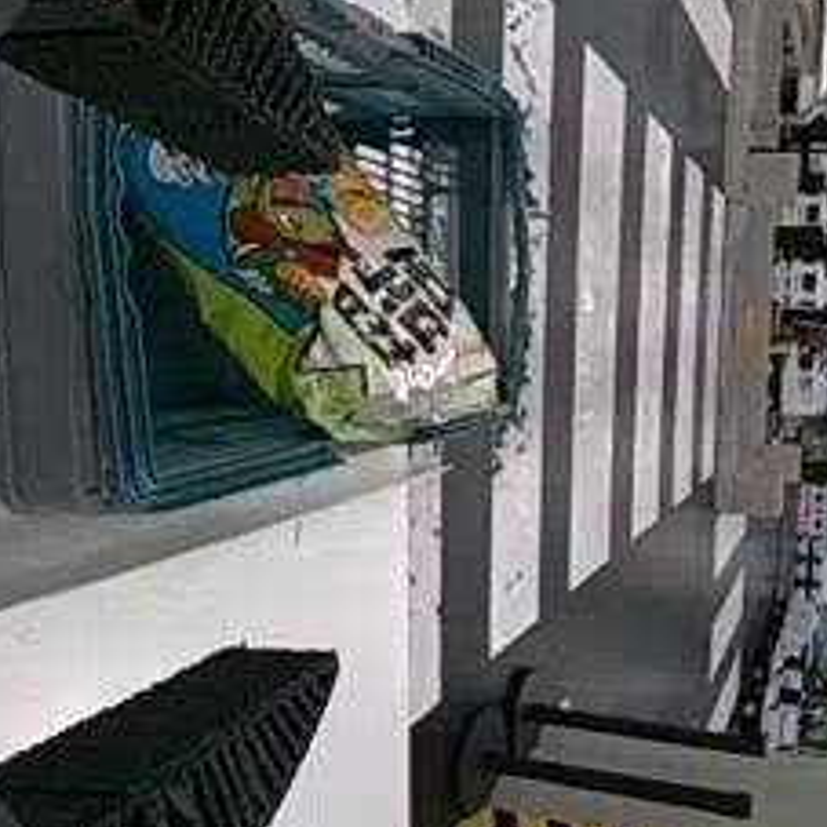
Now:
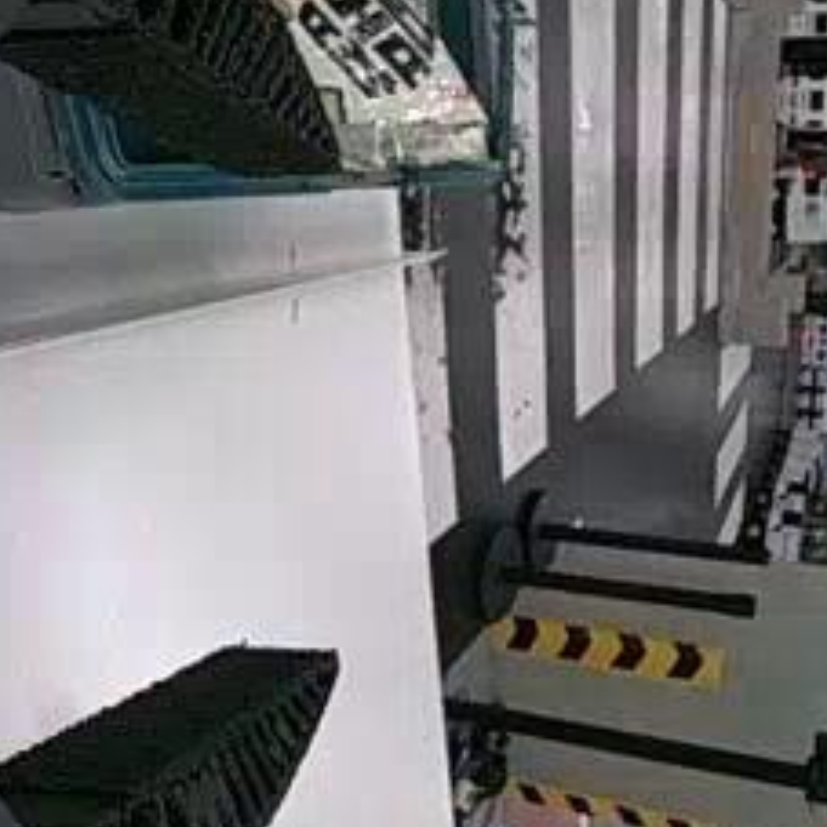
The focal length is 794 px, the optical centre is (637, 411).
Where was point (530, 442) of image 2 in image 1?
[520, 615]
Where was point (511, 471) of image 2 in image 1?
[499, 646]
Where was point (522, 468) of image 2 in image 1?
[511, 642]
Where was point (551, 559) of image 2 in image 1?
[535, 744]
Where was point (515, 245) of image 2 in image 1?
[516, 419]
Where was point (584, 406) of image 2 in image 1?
[578, 577]
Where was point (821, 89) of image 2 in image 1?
[813, 272]
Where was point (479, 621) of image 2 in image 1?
[455, 814]
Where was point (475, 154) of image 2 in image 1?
[485, 401]
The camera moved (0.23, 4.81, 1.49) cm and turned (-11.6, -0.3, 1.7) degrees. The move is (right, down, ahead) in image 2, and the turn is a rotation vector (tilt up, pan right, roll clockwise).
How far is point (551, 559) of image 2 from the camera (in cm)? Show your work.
In image 1: (535, 744)
Lens distortion: small
Corrected for the turn = (535, 744) rotated by (11.6, 0.3, -1.7) degrees = (552, 570)
Disparity in y = 570 − 559 = 11 px
Pixels from centre = 570 − 411 = 159 px
Depth = (focal length × move down − pixels from centre × move ahead) / disparity = (794 × 4.81 − 159 × 1.49) / 11 = (3819.14 − 236.91) / 11 = 3582.23 / 11 = 325.7 cm
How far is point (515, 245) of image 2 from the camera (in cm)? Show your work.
In image 1: (516, 419)
Lens distortion: small
Corrected for the turn = (516, 419) rotated by (11.6, 0.3, -1.7) degrees = (516, 260)
Disparity in y = 260 − 245 = 15 px
Pixels from centre = 260 − 411 = -151 px
Depth = (focal length × move down − pixels from centre × move ahead) / disparity = (794 × 4.81 − (-151) × 1.49) / 15 = (3819.14 − (-224.99)) / 15 = 4044.13 / 15 = 269.6 cm
